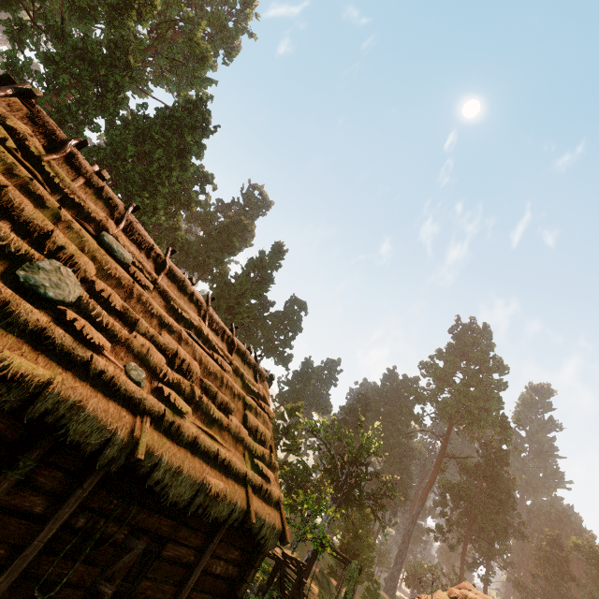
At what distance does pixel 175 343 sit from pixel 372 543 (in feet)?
146

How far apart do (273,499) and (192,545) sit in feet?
9.16

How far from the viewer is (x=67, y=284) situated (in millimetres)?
5574

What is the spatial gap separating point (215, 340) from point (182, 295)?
6.34 feet

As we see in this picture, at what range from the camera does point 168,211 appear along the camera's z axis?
124ft

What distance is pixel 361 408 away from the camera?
5828 centimetres

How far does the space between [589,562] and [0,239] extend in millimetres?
78681

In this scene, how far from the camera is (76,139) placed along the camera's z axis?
7.84m

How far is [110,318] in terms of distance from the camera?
20.9 ft

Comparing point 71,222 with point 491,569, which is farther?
point 491,569

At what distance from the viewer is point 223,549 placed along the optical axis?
7.98 meters

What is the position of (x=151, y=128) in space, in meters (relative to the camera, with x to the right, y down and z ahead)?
(-14.33, -16.49, 28.92)

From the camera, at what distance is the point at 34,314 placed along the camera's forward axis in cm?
480

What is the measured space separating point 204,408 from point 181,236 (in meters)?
36.9

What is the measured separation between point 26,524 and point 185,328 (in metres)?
5.38

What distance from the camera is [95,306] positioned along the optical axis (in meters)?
6.18

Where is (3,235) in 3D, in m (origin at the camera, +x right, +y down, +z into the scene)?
(-4.93, -1.07, 4.98)

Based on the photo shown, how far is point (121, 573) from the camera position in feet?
19.7

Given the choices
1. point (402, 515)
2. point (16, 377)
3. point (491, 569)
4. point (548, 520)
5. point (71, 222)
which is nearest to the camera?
point (16, 377)

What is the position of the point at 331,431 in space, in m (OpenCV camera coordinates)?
(6.11, 25.05, 56.66)

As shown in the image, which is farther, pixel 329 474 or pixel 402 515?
pixel 402 515

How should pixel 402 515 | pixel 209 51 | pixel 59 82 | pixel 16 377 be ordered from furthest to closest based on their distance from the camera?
pixel 402 515
pixel 209 51
pixel 59 82
pixel 16 377

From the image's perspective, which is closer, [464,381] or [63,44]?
[63,44]
